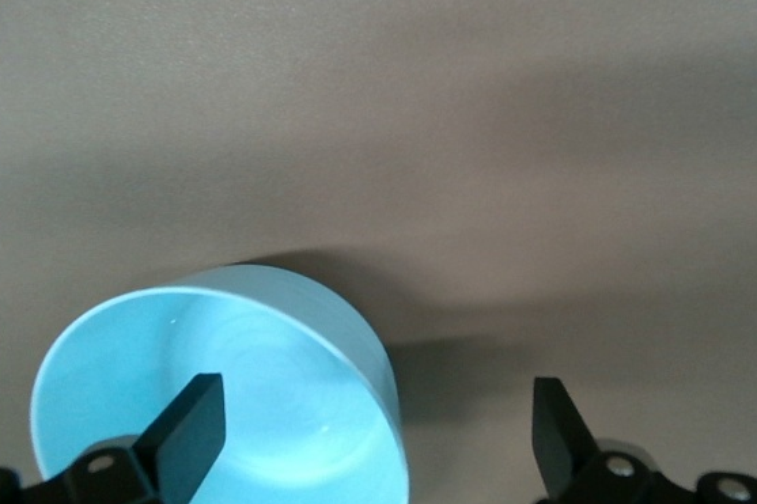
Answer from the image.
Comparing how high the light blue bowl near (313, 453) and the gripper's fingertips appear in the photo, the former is lower.
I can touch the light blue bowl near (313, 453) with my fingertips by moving 3.0 cm to the left, 4.4 cm down and 3.5 cm forward.
